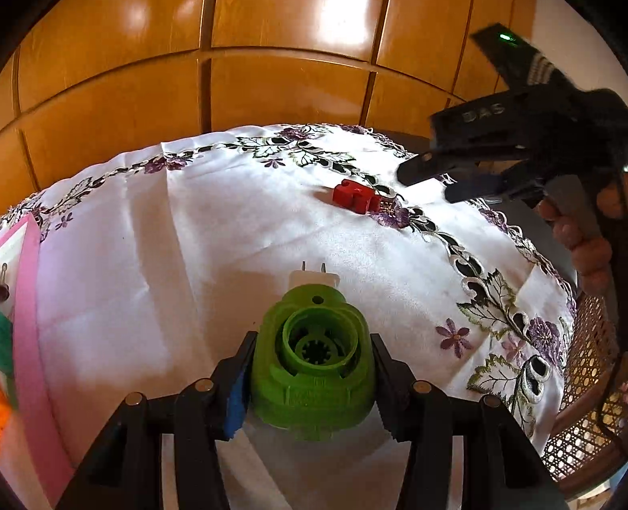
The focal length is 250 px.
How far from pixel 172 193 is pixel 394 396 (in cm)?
23.8

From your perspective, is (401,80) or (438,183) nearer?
(438,183)

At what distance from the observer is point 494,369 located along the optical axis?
0.375 feet

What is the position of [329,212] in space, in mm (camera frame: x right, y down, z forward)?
(14, -38, 217)

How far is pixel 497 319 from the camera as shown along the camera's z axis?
14.5 cm

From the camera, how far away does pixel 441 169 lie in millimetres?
131

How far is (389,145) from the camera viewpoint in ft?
1.358

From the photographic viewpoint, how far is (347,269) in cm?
16.6

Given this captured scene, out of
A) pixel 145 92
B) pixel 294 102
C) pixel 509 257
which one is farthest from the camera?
pixel 294 102

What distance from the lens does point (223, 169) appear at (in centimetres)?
25.3

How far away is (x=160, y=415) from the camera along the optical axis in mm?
57

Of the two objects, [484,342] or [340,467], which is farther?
[484,342]

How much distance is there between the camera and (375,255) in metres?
0.181

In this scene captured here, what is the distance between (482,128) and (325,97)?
0.477 m

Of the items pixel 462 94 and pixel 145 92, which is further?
pixel 462 94

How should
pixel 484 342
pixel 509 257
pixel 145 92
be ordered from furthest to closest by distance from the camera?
pixel 145 92 > pixel 509 257 > pixel 484 342

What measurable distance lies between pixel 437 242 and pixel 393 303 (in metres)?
0.095

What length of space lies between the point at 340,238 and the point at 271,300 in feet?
0.258

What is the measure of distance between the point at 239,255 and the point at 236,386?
0.100 metres

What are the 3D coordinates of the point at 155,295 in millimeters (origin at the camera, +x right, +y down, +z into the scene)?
(-95, 23, 124)

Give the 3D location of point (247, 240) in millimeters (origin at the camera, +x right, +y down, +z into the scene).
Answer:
(-48, -10, 173)

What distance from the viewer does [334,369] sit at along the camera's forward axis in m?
0.078

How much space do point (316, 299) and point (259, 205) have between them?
13.0cm
